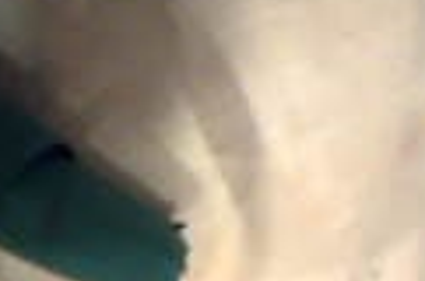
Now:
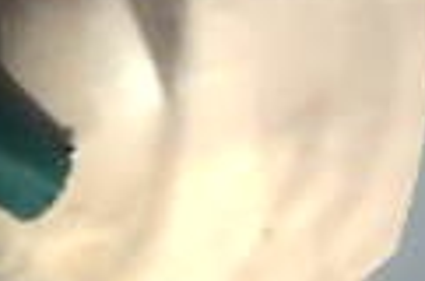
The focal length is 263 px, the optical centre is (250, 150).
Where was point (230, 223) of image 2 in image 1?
[333, 276]
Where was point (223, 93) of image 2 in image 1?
[321, 154]
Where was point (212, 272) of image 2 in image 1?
out of view
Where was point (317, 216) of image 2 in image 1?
[412, 254]
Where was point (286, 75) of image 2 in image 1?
[374, 125]
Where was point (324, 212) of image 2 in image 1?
[418, 249]
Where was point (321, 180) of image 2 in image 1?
[413, 219]
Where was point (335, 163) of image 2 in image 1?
[424, 199]
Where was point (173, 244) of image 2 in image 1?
out of view
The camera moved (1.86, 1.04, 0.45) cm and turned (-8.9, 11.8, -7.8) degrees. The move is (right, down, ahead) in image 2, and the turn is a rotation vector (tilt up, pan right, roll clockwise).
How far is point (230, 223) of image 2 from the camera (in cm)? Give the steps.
Match in image 1: (333, 276)
Lens distortion: too large to triangulate
Depth ≈ 13.7 cm
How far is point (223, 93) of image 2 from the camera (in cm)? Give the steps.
Match in image 1: (321, 154)
Lens distortion: small
With the camera's turn undone = (321, 154) rotated by (8.9, -11.8, 7.8) degrees = (267, 119)
Shift in x = 267 - 223 = 44 px
Pixels from centre = 267 - 250 = 17 px
Depth = (focal length × move right - pixels from centre × move ahead) / shift = (263 × 1.86 - 17 × 0.45) / 44 = (489.18 - 7.65) / 44 = 481.53 / 44 = 10.9 cm
